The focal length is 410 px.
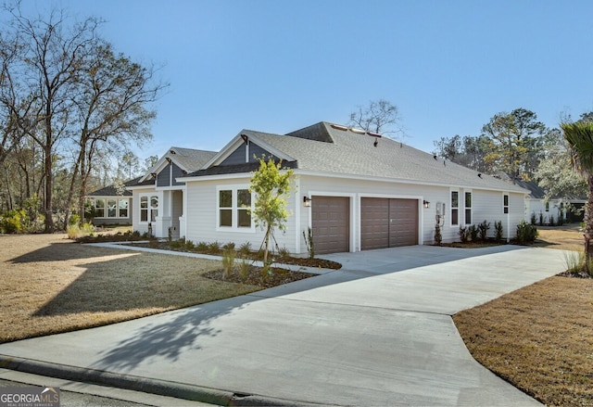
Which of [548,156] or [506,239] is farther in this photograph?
[548,156]

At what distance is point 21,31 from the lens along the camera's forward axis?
2484 cm

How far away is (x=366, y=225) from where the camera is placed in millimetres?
15422

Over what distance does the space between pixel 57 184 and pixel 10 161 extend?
24.6 ft

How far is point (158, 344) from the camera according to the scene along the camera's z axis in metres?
5.02

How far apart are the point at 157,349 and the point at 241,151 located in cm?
1157

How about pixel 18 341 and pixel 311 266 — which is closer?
pixel 18 341

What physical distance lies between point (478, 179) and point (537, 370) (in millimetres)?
20486

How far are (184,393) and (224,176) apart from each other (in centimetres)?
1138

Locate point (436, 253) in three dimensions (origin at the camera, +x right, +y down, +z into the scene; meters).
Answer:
(5.04, 1.80, 14.66)

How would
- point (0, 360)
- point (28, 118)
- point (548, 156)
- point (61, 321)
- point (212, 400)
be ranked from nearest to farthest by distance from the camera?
point (212, 400) < point (0, 360) < point (61, 321) < point (28, 118) < point (548, 156)

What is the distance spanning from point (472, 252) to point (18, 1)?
28.3 meters

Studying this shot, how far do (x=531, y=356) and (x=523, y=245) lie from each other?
1679 centimetres

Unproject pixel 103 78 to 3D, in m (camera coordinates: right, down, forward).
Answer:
(-12.58, -8.15, 26.58)

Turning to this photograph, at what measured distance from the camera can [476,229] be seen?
20.8m

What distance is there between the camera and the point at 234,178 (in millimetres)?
14602

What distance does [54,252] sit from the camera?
1469 centimetres

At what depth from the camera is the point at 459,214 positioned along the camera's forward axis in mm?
20078

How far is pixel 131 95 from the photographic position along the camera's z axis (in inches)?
1077

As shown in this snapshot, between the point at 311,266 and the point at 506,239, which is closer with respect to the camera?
the point at 311,266

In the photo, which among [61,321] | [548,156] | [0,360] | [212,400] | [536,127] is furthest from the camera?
[536,127]

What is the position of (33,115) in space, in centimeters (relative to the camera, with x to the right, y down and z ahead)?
(-1743, -584, 2708)

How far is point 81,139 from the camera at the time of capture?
91.8 ft
